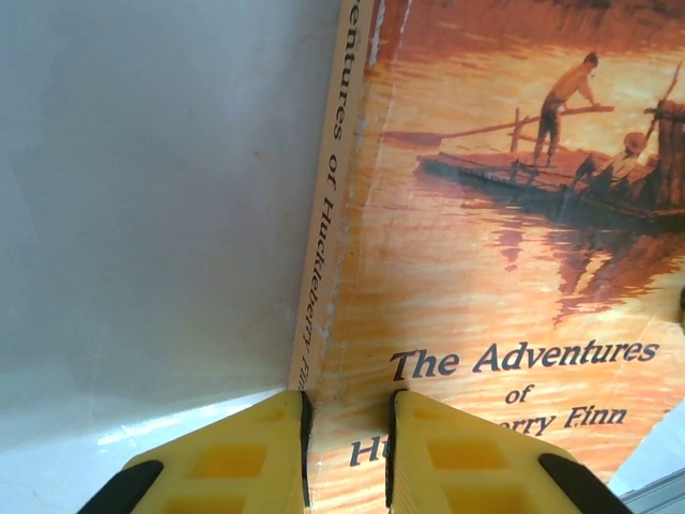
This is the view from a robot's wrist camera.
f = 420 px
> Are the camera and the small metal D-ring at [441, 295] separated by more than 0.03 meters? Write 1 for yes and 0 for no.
There isn't a small metal D-ring in this view.
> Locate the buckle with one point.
I'd need a view that shows the buckle, and this one doesn't.
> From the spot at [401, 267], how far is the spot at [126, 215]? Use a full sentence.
Measured in 3D, the distance from the spot at [401, 267] to the spot at [126, 215] is 0.047 meters.
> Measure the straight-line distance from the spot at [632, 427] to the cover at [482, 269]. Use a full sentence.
The vector from the spot at [632, 427] to the cover at [482, 269] has a length of 0.085 meters.
